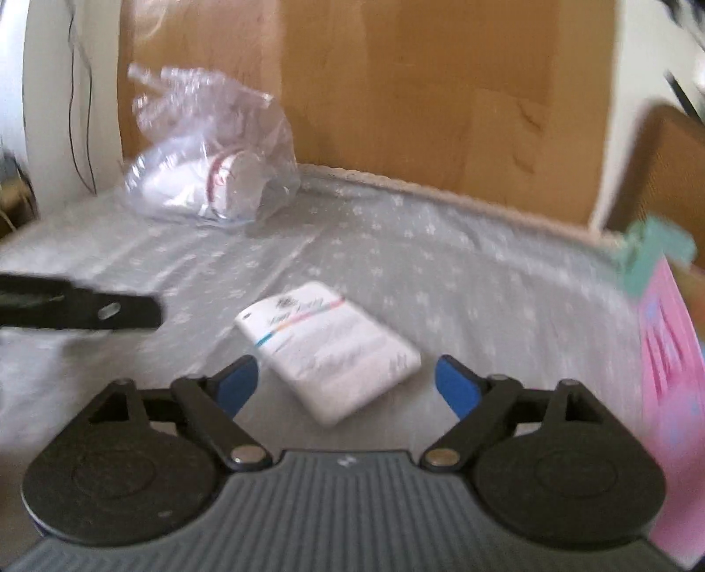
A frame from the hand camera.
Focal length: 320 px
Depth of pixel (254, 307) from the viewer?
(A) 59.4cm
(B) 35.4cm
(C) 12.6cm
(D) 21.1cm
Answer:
(D)
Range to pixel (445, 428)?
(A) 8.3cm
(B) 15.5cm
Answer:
(B)
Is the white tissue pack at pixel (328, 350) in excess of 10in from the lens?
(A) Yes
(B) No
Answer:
(B)
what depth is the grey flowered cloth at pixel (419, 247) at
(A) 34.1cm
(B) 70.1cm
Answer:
(A)
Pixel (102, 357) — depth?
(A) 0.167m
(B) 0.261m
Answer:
(A)
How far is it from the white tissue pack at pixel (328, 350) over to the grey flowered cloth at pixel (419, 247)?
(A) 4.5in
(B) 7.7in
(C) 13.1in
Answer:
(B)
